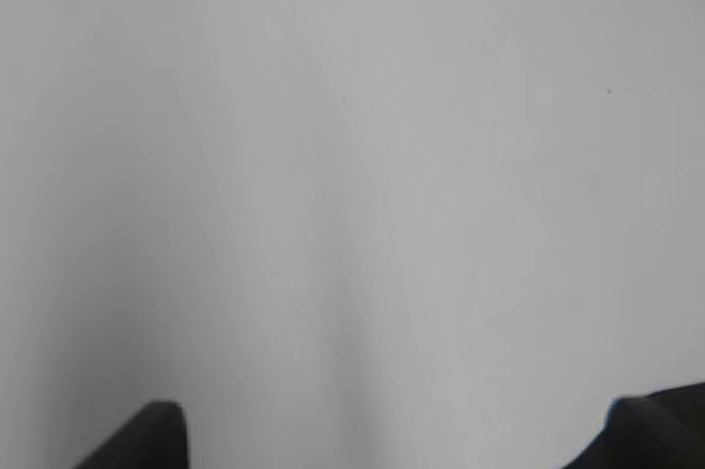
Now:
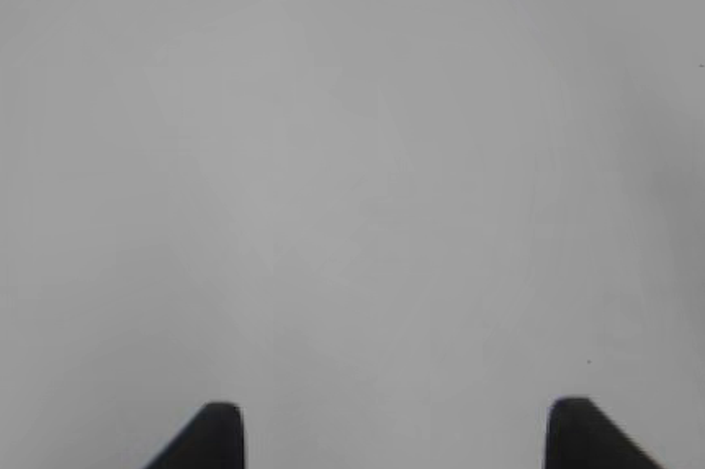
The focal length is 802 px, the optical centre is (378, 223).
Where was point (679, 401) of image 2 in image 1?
[704, 133]
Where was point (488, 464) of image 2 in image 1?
[485, 230]
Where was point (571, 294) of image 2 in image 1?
[580, 8]
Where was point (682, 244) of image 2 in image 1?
out of view
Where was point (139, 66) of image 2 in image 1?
out of view
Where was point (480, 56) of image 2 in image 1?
out of view
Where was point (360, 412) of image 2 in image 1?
[336, 182]
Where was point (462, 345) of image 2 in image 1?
[449, 88]
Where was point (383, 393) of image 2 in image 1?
[360, 156]
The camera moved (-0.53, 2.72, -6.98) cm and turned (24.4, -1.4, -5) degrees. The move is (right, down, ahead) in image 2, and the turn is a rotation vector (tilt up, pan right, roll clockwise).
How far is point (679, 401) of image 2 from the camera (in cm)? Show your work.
Match in image 1: (704, 133)
Lens distortion: small
Without the rotation = (704, 133) rotated by (-24.4, 1.4, 5) degrees = (737, 517)
Disparity in y = 517 - 401 = 116 px
Pixels from centre = 517 - 223 = 294 px
Depth = (focal length × move down - pixels from centre × move ahead) / disparity = (802 × 2.72 - 294 × (-6.98)) / 116 = (2181.44 - (-2052.12)) / 116 = 4233.56 / 116 = 36.5 cm
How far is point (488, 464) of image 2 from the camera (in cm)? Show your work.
Match in image 1: (485, 230)
Lens distortion: small
Without the rotation = (485, 230) rotated by (-24.4, 1.4, 5) degrees = (500, 608)
Disparity in y = 608 - 464 = 144 px
Pixels from centre = 608 - 223 = 385 px
Depth = (focal length × move down - pixels from centre × move ahead) / disparity = (802 × 2.72 - 385 × (-6.98)) / 144 = (2181.44 - (-2687.3)) / 144 = 4868.74 / 144 = 33.8 cm
